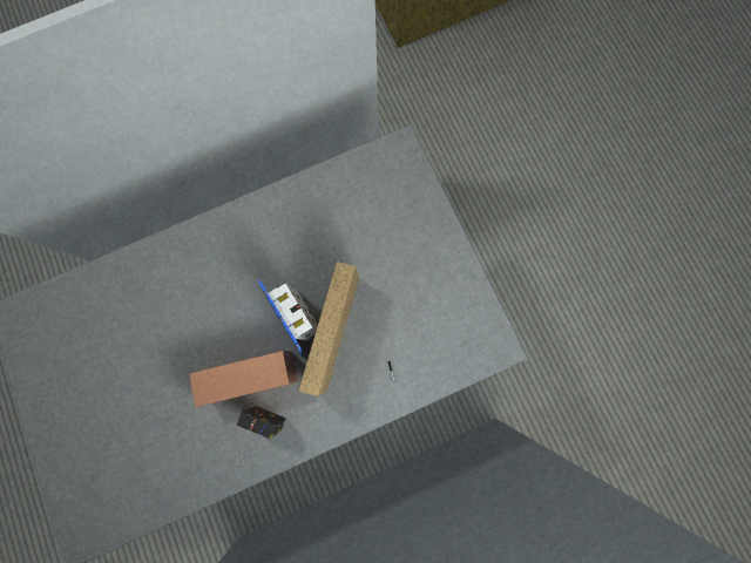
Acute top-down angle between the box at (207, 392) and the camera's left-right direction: 14 deg
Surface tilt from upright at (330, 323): 89 deg
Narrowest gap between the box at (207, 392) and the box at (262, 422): 3 cm
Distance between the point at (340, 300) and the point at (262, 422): 26 cm
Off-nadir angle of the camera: 10 deg
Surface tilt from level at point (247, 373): 0 deg
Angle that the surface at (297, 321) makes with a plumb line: 90 deg
